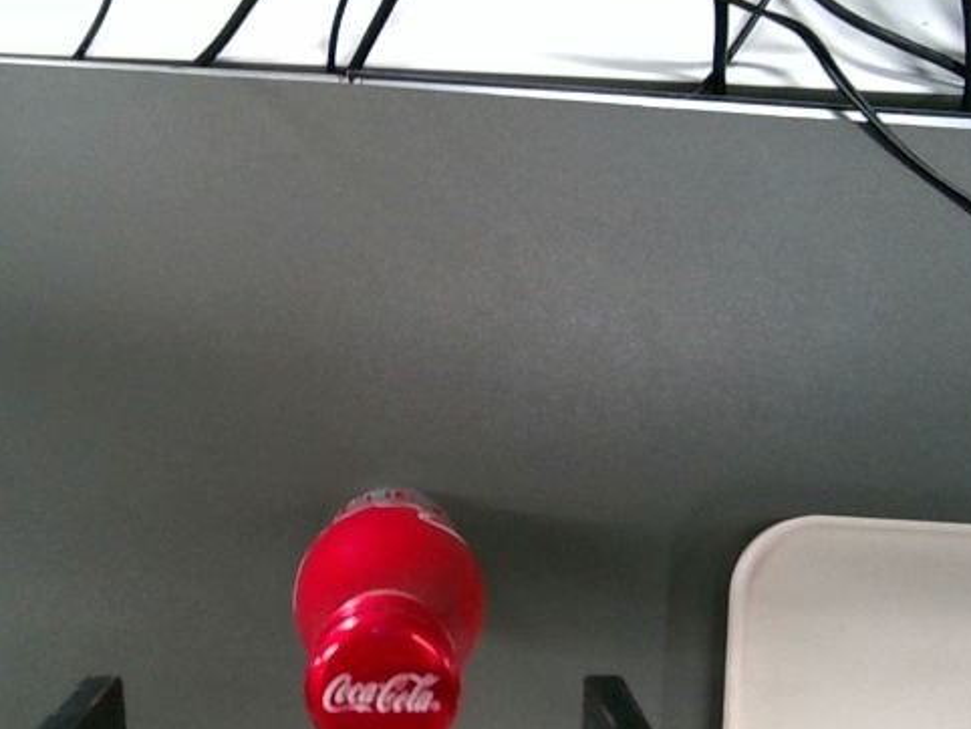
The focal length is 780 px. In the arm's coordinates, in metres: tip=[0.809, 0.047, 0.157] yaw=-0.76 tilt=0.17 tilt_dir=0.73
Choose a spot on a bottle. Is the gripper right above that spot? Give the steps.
Bottle: pixel (389, 595)
Where the gripper would land: (345, 690)
Gap right in the picture ≈ 0.009 m
Gap up in the picture ≈ 0.020 m
Picture right, in the arm's axes = (cos(yaw), sin(yaw)) = (cos(-0.76), sin(-0.76)) = (0.725, -0.689)
Picture up, in the arm's axes = (-sin(yaw), cos(yaw)) = (0.689, 0.725)
Move = gap right * picture right + gap up * picture up = 0.009 * (0.725, -0.689) + 0.020 * (0.689, 0.725) = (0.020, 0.008) m
Goal = tip + move = (0.809, 0.047) + (0.020, 0.008) = (0.829, 0.055) m
Distance to move = sqrt(0.020^2 + 0.008^2) = 0.022 m
Lined up (within 0.02 m)? 0.022 >= 0.02, so no
